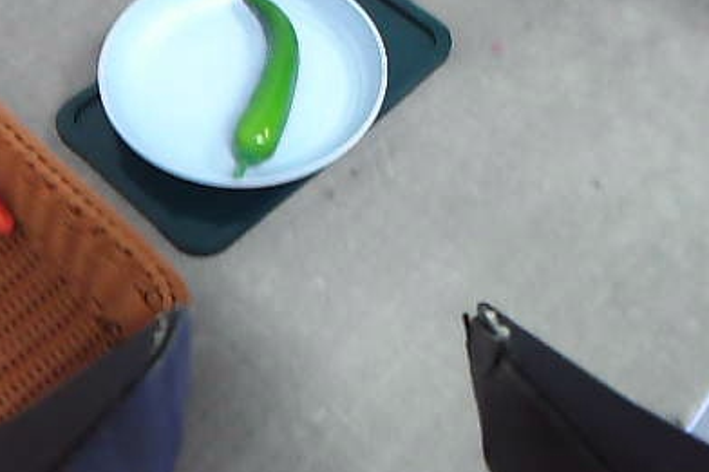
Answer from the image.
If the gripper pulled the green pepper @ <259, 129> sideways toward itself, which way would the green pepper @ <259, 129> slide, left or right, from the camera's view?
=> Right
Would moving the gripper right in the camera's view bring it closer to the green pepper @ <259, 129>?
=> No
